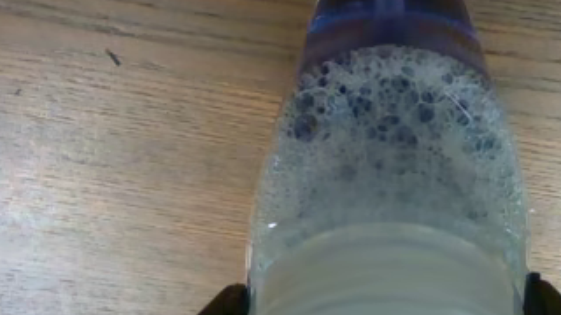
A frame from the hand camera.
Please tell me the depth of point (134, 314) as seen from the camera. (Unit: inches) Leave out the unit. 10.5
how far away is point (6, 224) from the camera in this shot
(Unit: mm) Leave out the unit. 249
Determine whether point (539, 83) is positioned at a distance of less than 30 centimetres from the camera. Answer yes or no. yes
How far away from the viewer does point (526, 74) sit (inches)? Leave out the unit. 6.9
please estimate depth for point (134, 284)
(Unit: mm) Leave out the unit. 257
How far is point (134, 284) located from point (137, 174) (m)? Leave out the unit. 0.057
